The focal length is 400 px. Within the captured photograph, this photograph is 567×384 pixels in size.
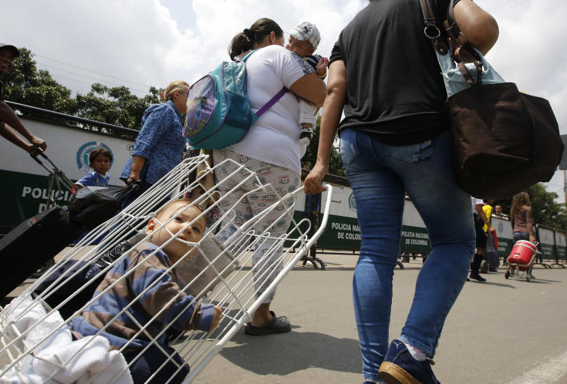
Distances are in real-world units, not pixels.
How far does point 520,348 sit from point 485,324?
67cm

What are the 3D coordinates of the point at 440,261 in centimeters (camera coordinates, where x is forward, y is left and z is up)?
(163, -62, -27)

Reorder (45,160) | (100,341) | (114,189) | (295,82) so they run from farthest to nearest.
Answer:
(45,160) > (114,189) > (295,82) > (100,341)

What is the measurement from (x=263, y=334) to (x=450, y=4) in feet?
6.66

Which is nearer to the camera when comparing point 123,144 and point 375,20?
point 375,20

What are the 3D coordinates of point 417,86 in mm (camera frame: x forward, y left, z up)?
(1603, -527, 417)

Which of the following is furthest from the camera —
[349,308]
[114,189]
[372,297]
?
[349,308]

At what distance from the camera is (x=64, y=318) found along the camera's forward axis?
62.6 inches

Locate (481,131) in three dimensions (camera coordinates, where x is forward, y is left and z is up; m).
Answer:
(1.40, -0.67, 0.21)

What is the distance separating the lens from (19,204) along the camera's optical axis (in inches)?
216

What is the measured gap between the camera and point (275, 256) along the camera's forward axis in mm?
2406

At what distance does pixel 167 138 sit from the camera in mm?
3263

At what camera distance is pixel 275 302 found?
3524 mm

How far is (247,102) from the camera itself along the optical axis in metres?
2.31

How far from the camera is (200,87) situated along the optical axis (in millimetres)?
2265

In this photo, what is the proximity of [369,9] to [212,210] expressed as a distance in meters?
1.62

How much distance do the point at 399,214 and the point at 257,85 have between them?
119cm

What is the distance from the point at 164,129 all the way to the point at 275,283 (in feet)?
7.49

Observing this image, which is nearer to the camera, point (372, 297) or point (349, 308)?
point (372, 297)

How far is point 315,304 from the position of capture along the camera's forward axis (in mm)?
3530

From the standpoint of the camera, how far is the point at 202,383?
5.69 feet

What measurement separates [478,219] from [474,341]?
655 cm

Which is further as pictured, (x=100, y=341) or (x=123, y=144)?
(x=123, y=144)
